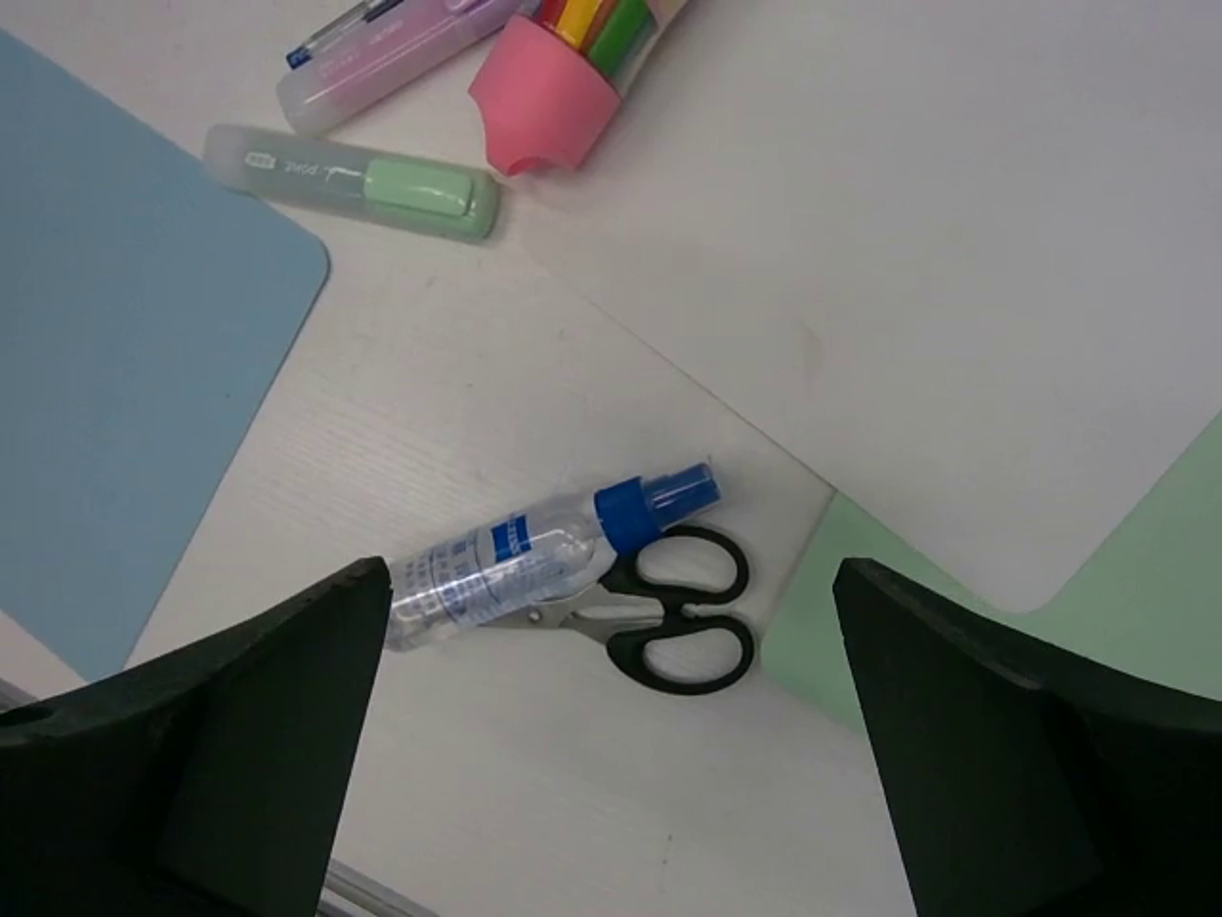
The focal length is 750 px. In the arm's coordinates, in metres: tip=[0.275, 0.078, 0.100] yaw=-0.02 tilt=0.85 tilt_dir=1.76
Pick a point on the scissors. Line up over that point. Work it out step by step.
Scissors: at (625, 635)
Where the gripper would land: (689, 526)
Gap right in the image ≈ -0.023 m
Gap up in the image ≈ -0.038 m
Image right, in the arm's axes = (cos(yaw), sin(yaw)) = (cos(-0.02), sin(-0.02)) = (1.000, -0.020)
Image up, in the arm's axes = (-sin(yaw), cos(yaw)) = (0.020, 1.000)
Move = gap right × image right + gap up × image up = -0.023 × (1.000, -0.020) + (-0.038) × (0.020, 1.000) = (-0.024, -0.038) m
Target = tip + move = (0.275, 0.078) + (-0.024, -0.038) = (0.251, 0.040) m
Length of the move = √((-0.024)² + (-0.038)²) = 0.045 m
Already lined up (within 0.02 m)? 0.045 ≥ 0.02, so no
